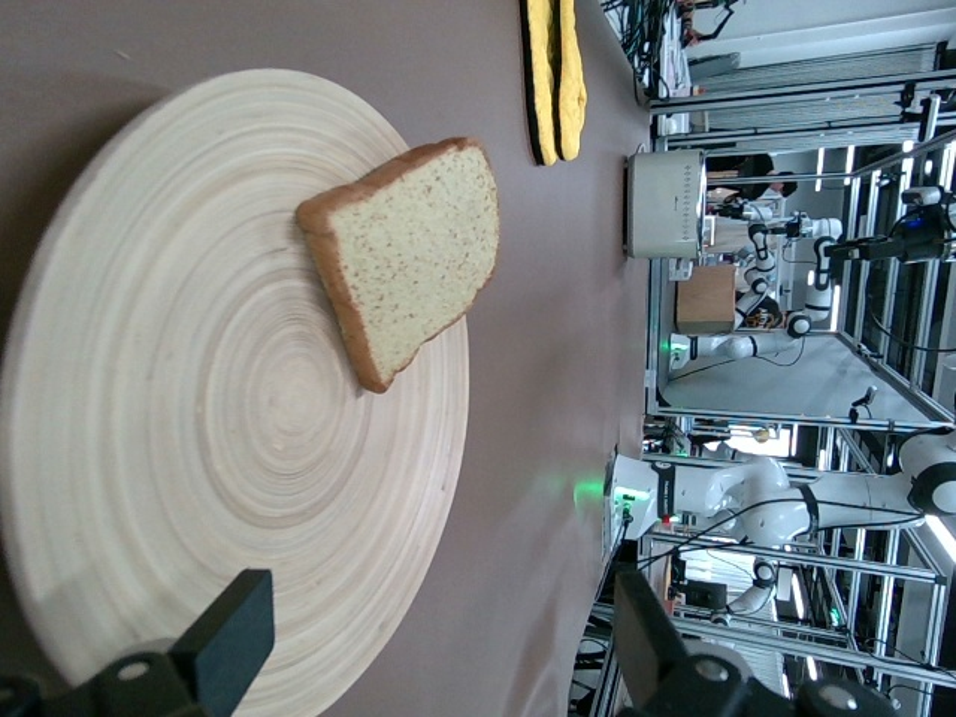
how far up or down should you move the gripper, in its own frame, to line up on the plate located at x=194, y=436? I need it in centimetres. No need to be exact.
up by 3 centimetres

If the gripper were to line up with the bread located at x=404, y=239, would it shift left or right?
left

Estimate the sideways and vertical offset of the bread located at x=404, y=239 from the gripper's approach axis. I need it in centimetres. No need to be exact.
left by 3 centimetres, up by 12 centimetres

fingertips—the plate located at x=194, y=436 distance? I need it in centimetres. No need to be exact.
approx. 13 centimetres

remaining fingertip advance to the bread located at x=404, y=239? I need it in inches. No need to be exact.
approx. 7 inches

